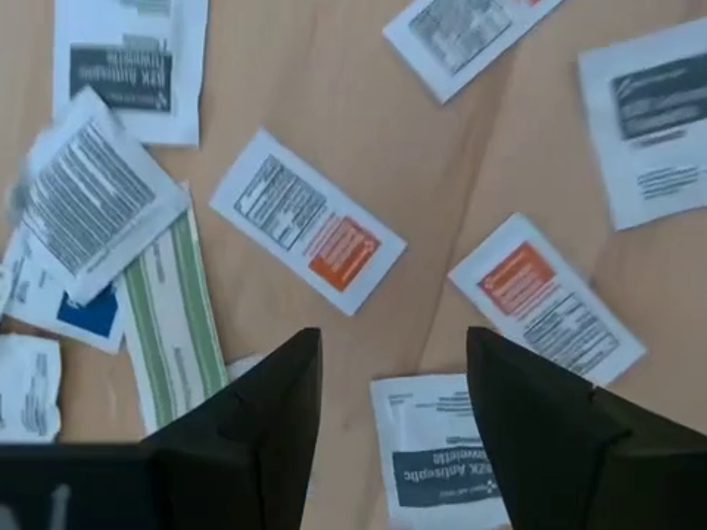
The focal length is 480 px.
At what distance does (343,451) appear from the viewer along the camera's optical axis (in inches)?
6.57

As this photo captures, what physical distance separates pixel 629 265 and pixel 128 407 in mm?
180

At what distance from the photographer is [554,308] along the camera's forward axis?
0.16 metres

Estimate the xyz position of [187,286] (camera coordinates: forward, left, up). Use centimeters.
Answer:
(16.5, 5.7, -0.7)

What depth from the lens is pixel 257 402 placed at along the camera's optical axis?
69 mm

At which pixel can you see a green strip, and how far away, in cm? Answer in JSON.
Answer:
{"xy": [171, 323], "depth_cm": 16.6}

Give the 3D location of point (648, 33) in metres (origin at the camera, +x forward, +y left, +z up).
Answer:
(0.148, -0.092, 0.072)

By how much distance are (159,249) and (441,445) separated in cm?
11.8

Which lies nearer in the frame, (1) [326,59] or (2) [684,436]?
(2) [684,436]

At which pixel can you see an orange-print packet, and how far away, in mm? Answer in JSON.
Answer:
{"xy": [308, 221], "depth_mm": 161}

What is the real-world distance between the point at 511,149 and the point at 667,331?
7.9 centimetres

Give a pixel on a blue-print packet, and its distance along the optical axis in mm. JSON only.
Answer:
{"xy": [439, 460], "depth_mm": 163}

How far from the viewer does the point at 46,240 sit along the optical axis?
165 millimetres

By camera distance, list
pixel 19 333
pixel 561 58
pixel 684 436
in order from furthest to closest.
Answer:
pixel 19 333 > pixel 561 58 > pixel 684 436

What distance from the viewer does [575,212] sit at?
154mm

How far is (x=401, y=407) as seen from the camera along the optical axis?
0.16 m

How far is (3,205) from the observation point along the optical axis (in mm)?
170

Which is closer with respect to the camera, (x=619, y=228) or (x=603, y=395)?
(x=603, y=395)

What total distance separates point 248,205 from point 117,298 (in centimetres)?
5.7

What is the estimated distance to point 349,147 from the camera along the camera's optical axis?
15.8 cm
